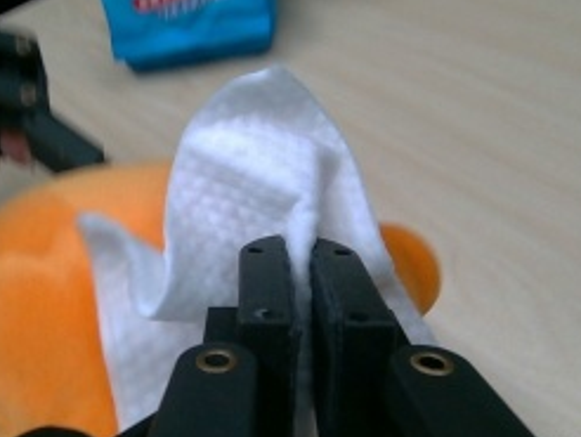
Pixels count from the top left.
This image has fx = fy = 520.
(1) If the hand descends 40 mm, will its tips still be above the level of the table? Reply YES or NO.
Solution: YES.
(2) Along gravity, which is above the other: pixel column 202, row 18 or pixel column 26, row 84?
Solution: Pixel column 26, row 84.
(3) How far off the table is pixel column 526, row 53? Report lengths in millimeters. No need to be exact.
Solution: 0 mm.
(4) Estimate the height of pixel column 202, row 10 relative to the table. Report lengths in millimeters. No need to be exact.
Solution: 39 mm.
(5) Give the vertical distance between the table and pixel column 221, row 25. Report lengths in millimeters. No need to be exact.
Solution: 28 mm.
